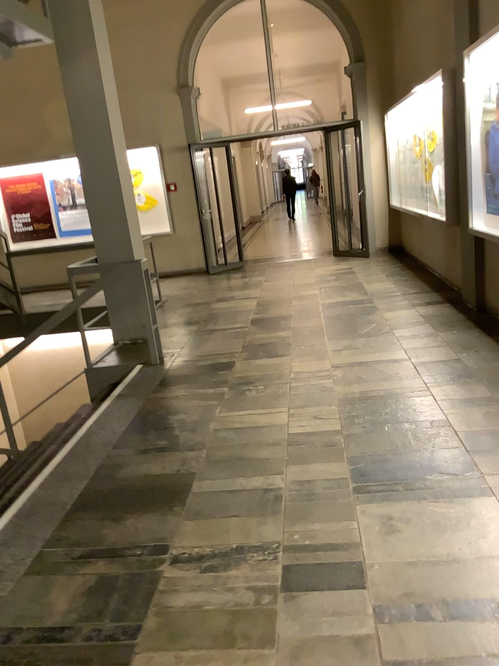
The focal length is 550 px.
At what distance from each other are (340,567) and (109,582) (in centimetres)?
87

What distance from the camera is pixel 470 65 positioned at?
14.2 feet

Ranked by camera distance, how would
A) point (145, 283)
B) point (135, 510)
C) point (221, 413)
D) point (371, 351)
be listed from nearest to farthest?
1. point (135, 510)
2. point (221, 413)
3. point (371, 351)
4. point (145, 283)

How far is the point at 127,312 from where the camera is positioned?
476 centimetres

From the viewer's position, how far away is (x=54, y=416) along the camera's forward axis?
16.4ft

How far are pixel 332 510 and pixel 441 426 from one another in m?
0.95

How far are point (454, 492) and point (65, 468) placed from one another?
2.04m

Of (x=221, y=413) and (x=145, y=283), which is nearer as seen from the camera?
(x=221, y=413)

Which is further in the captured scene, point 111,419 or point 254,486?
point 111,419

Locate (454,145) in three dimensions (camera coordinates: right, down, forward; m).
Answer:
(1.80, -1.63, 4.84)

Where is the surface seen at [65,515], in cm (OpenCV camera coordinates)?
(-87, 86, 257)

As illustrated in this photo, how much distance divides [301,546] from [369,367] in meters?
2.04

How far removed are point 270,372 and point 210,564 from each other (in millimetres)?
2170

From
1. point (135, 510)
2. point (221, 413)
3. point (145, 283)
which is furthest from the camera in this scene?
point (145, 283)

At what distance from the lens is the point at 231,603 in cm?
190

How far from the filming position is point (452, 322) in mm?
4816

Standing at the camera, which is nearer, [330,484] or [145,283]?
[330,484]

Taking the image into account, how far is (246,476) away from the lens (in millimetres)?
2740

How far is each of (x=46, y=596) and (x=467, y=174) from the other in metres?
4.40

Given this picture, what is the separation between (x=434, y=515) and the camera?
7.34ft

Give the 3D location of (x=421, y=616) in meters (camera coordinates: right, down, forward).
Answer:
(0.54, 0.91, 1.74)

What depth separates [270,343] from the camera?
4.85 m

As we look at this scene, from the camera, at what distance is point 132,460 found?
3061mm
